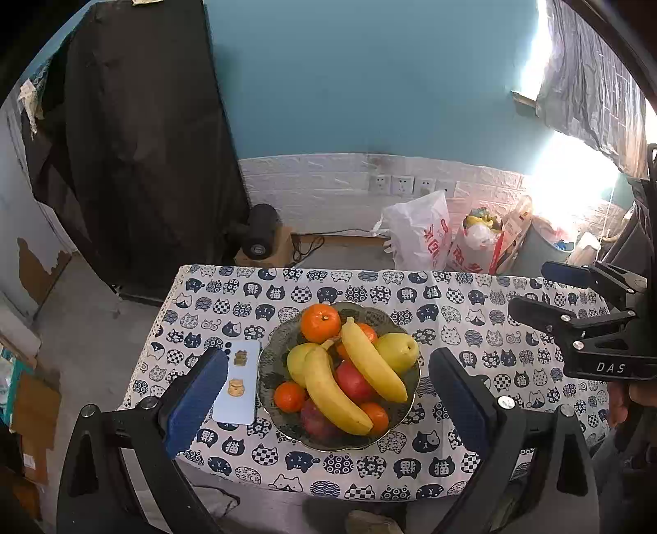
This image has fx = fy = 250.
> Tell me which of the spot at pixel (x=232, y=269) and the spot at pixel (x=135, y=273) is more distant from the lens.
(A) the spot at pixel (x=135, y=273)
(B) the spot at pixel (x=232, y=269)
(A) the spot at pixel (x=135, y=273)
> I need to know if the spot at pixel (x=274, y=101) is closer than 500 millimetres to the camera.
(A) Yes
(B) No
(B) No
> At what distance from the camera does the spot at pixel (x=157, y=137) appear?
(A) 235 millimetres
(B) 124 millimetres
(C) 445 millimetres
(C) 445 millimetres
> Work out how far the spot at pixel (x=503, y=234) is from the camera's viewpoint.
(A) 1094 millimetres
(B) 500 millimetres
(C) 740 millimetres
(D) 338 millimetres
(C) 740 millimetres
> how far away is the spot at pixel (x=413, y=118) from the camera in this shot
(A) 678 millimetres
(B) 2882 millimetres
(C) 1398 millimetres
(A) 678 millimetres
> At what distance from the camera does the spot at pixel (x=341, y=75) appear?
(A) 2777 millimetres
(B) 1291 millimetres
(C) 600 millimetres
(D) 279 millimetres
(C) 600 millimetres
